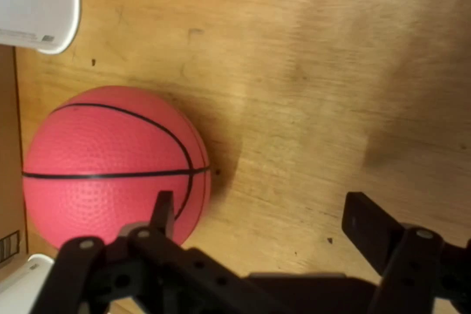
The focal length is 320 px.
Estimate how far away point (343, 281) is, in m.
0.095
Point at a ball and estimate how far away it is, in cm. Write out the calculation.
Location: (107, 144)
Edge pixels: (23, 170), (209, 162)
Apparent size = sqrt((209 - 23)**2 + (170 - 162)**2) = 186 px
Real size ~ 11.3 cm
Distance = focal length * real size / apparent size = 320 * 11.3 / 186 = 19.4 cm
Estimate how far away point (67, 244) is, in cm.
10.8
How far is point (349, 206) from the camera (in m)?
0.157
